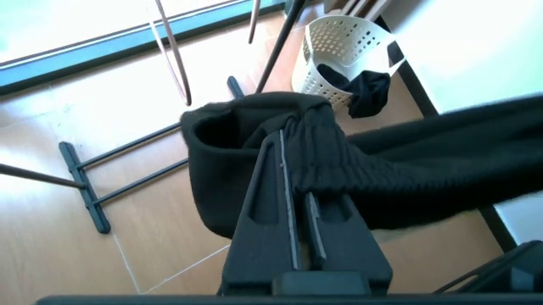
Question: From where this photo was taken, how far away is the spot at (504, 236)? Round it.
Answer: 1.5 meters.

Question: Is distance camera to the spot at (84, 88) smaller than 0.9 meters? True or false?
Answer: False.

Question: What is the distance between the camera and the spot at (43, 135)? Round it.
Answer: 1.3 meters.

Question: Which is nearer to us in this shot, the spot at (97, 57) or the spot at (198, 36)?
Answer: The spot at (97, 57).

